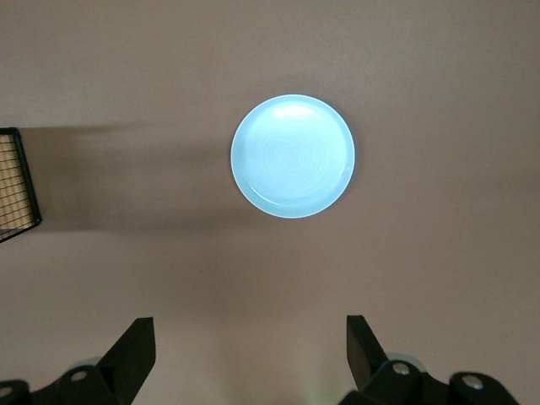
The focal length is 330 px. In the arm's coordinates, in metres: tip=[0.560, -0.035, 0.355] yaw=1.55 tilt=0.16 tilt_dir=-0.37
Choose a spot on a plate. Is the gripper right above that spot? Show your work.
Plate: pixel (293, 156)
Where the gripper would land: (275, 180)
Gap right in the image ~ 0.027 m
Gap up in the image ~ 0.039 m
Image right, in the arm's axes = (cos(yaw), sin(yaw)) = (cos(1.55), sin(1.55)) = (0.021, 1.000)
Image up, in the arm's axes = (-sin(yaw), cos(yaw)) = (-1.000, 0.021)
Move = gap right * image right + gap up * image up = 0.027 * (0.021, 1.000) + 0.039 * (-1.000, 0.021) = (-0.038, 0.028) m
Goal = tip + move = (0.560, -0.035) + (-0.038, 0.028) = (0.522, -0.007) m
Length of the move = sqrt((-0.038)**2 + 0.028**2) = 0.047 m
Lined up (within 0.02 m)? 0.047 >= 0.02, so no
